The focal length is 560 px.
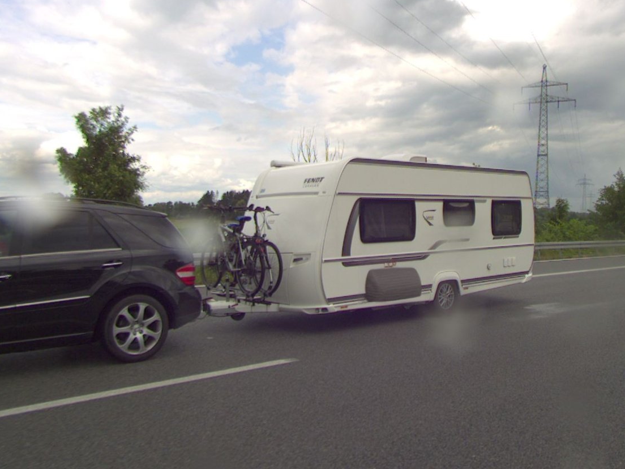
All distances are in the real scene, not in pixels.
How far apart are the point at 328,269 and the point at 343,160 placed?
1762 millimetres

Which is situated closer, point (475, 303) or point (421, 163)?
point (421, 163)

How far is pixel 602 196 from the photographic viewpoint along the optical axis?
148 ft

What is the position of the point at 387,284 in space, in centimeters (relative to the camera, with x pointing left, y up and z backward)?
(-115, -72, -848)

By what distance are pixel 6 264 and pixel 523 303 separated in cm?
855

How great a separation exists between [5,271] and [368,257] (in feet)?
15.3

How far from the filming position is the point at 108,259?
6120mm

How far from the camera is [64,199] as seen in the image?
19.8ft

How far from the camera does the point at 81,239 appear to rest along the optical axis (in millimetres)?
6075

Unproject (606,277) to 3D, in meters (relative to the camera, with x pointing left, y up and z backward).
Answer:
(-8.19, -1.16, -15.35)

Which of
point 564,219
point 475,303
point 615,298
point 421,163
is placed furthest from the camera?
point 564,219

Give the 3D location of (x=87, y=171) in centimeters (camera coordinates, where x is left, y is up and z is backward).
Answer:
(805, 216, -2046)

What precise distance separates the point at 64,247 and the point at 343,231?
363 centimetres

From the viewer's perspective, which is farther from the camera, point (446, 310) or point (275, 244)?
point (446, 310)

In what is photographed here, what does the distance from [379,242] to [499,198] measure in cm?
318

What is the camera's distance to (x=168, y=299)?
21.4 feet

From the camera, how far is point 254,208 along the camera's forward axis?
8505 mm

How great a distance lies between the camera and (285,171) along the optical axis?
9.85 metres

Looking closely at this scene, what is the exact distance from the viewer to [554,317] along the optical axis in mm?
8974

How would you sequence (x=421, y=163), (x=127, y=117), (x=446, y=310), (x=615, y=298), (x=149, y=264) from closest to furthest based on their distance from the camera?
1. (x=149, y=264)
2. (x=421, y=163)
3. (x=446, y=310)
4. (x=615, y=298)
5. (x=127, y=117)

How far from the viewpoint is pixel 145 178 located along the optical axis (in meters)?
20.8

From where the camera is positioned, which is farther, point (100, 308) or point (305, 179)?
point (305, 179)

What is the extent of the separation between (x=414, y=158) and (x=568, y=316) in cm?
363
